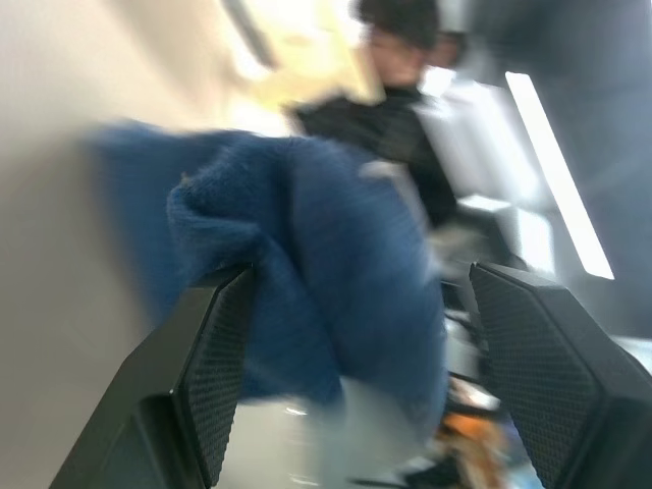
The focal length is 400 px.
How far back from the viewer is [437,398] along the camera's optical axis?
5.24 inches

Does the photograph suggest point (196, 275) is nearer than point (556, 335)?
No

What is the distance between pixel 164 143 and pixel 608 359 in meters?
0.128

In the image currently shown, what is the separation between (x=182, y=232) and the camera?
97mm

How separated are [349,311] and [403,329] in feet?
0.057

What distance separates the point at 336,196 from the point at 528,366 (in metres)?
0.056

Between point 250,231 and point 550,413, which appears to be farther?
point 250,231

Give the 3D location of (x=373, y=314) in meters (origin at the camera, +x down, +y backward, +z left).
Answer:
(0.019, -0.110, -0.013)

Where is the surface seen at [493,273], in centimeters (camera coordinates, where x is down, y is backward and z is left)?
(0.7, -9.8, -4.1)

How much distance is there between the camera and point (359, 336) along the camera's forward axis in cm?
11.2

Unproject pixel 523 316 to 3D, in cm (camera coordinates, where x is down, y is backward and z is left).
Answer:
(1.4, -7.9, -3.9)

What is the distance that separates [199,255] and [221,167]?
22 mm

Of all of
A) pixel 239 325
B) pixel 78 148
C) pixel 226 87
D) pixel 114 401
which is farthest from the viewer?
pixel 226 87

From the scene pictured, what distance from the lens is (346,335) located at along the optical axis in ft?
0.365

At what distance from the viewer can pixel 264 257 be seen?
0.099 metres

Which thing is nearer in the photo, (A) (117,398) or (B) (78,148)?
(A) (117,398)

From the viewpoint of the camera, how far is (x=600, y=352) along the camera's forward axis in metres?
0.064

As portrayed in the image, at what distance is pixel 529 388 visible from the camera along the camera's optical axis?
0.075m

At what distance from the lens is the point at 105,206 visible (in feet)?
0.408

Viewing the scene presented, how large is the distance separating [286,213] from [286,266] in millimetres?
14

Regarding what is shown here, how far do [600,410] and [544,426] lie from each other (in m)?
0.014

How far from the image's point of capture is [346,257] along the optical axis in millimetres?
104

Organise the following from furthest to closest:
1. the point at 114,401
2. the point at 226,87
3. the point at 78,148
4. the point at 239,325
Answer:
1. the point at 226,87
2. the point at 78,148
3. the point at 239,325
4. the point at 114,401
